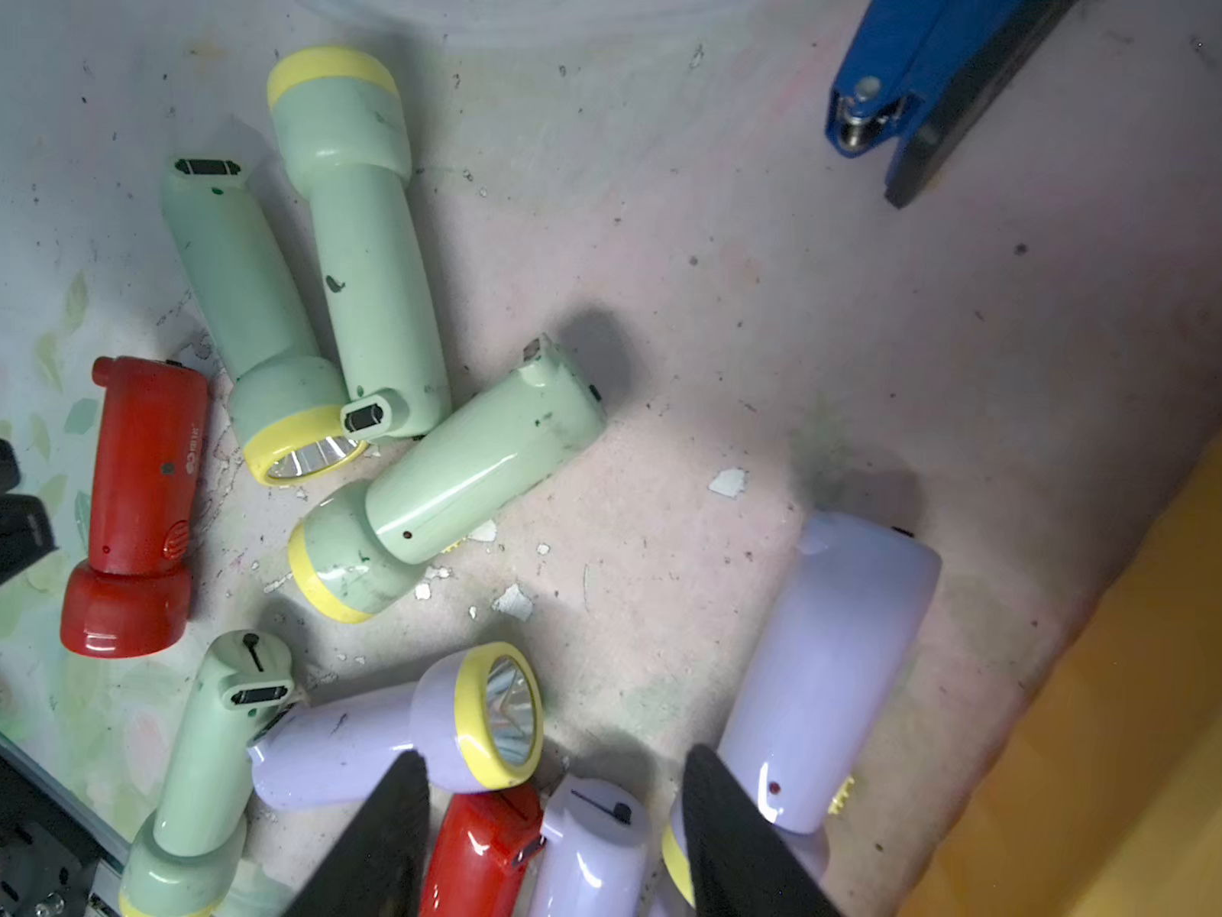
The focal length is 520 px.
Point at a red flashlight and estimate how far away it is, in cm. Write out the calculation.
Pixel: (125, 606)
Opposite edges: (119, 657), (155, 362)
Span in pixels = sqrt((155 - 119)^2 + (657 - 362)^2) = 297 px
Real span: about 12.3 cm
Depth = focal length * real span / span in pixels = 520 * 12.3 / 297 = 21.5 cm
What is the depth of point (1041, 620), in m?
0.161
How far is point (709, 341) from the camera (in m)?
0.183
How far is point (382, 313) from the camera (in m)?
0.178
